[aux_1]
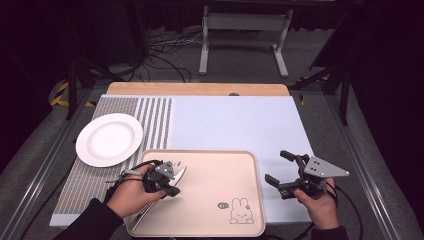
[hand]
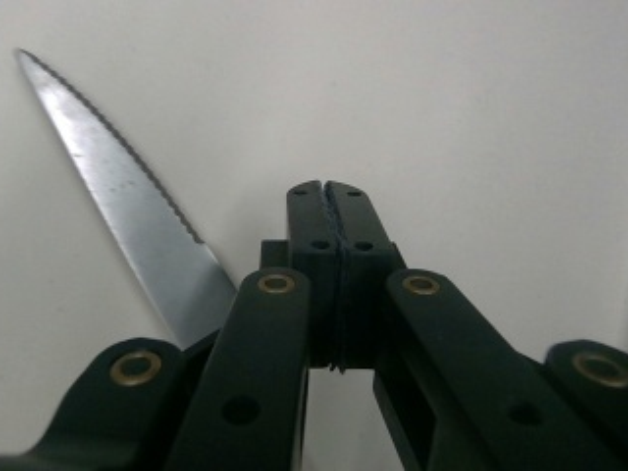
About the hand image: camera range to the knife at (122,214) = 4.5 in.
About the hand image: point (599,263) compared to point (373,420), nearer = Point (373,420).
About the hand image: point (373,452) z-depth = 4.6 in.
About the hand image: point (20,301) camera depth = 4.2 in.
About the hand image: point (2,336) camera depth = 4.1 in.
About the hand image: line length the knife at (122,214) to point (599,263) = 5.9 in.
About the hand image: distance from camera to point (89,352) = 4.2 in.
